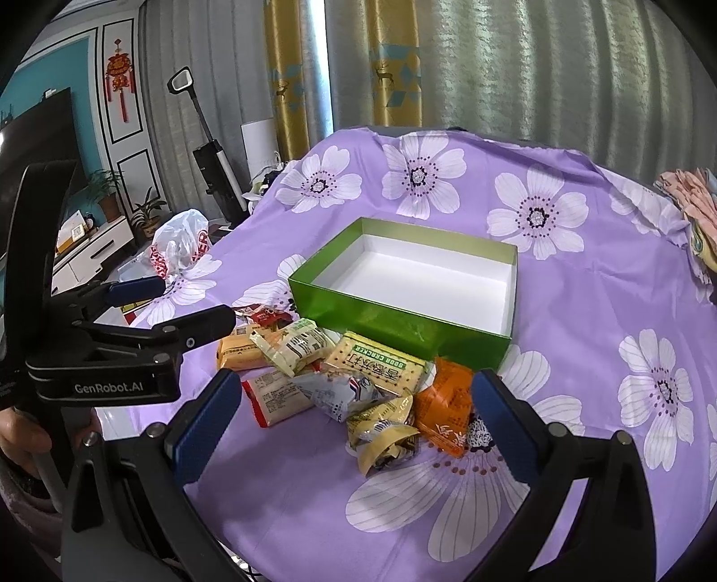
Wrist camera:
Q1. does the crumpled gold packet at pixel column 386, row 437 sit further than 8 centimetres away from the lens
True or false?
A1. true

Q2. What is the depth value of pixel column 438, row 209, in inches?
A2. 24.5 inches

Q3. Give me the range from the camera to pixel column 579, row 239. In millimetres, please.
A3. 436 millimetres

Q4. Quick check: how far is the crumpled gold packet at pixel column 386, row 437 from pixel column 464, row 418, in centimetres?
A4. 7.1 centimetres

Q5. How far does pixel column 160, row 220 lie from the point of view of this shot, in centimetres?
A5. 182.2 centimetres

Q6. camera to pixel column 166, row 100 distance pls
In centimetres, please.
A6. 127.7 centimetres

